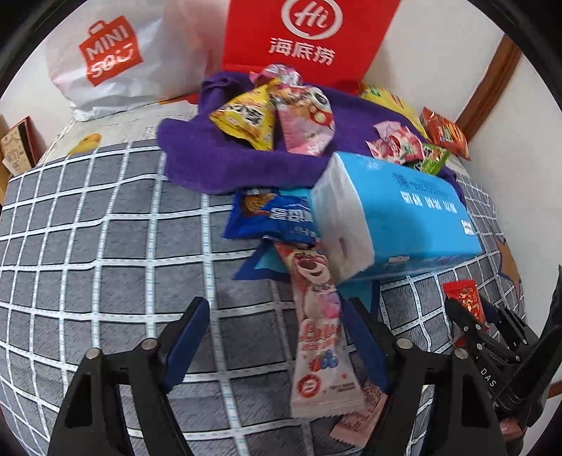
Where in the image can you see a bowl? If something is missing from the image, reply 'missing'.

missing

distance from camera to point (352,372)? A rough figure will do. Don't use digits.

Ninety millimetres.

Point (158,257) to point (328,163), how far? A rough figure will do. Don't use digits.

One hundred forty-seven millimetres.

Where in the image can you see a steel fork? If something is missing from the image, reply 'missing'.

missing

Has the blue tissue pack at (397,224) got more than 230 millimetres of space between it and the camera? If something is missing from the image, reply 'missing'.

No.

